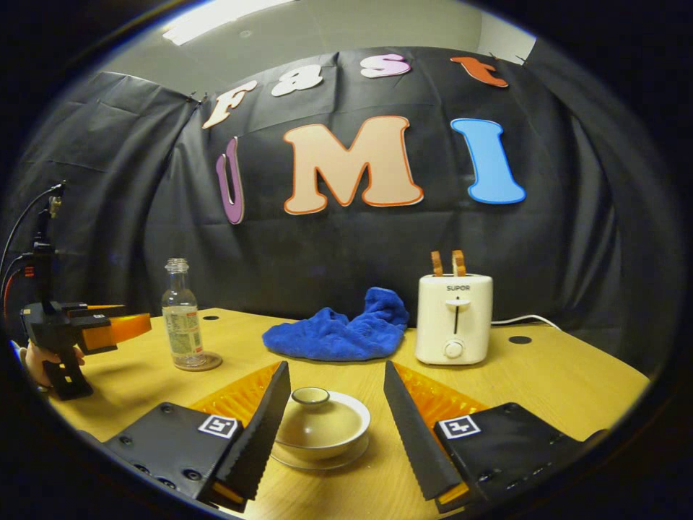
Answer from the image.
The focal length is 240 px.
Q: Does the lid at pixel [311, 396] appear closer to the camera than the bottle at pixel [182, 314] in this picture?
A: yes
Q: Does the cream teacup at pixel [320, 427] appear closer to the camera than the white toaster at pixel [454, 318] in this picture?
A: yes
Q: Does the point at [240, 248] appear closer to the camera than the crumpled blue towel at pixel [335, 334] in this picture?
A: no
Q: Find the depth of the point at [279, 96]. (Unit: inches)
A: 26.2 in
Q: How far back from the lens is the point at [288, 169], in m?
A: 0.646 m
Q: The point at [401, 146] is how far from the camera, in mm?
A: 558 mm
